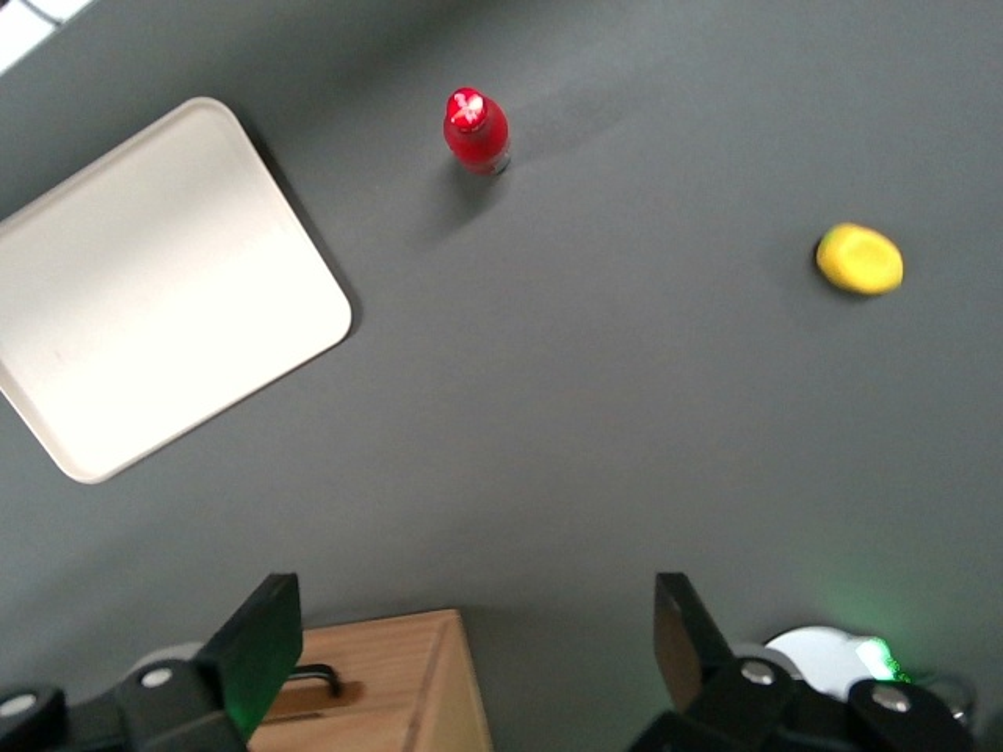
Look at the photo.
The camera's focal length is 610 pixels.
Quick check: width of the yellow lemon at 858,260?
The real width of the yellow lemon at 858,260 is roughly 8.3 centimetres.
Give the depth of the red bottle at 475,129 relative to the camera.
The red bottle at 475,129 sits 42.6 centimetres from the camera.
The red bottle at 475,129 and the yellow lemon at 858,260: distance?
The segment joining the red bottle at 475,129 and the yellow lemon at 858,260 has a length of 39.0 centimetres.
